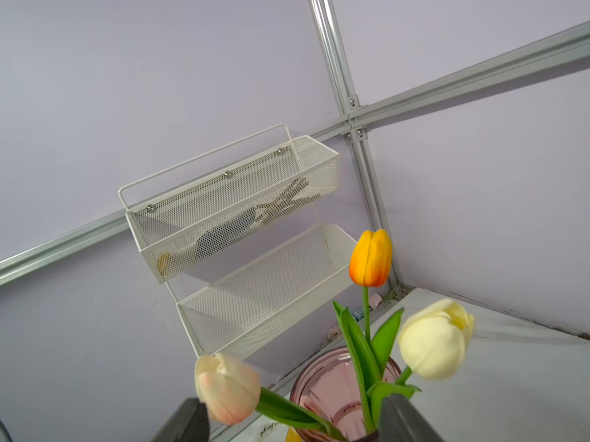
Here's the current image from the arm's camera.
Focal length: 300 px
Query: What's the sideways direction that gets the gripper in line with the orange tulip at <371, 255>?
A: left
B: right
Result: B
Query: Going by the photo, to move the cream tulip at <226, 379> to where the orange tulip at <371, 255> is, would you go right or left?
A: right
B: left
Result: A
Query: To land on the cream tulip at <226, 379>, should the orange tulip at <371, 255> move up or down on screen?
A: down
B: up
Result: A
